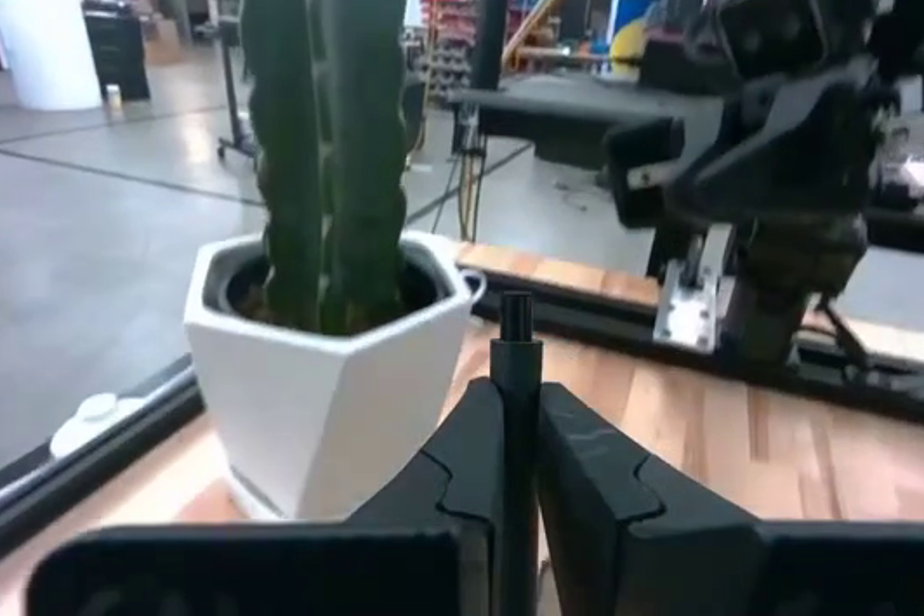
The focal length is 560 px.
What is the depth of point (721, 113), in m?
0.262
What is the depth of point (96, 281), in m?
2.406
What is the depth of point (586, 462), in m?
0.071
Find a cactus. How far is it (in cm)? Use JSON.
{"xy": [320, 35], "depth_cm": 21.1}
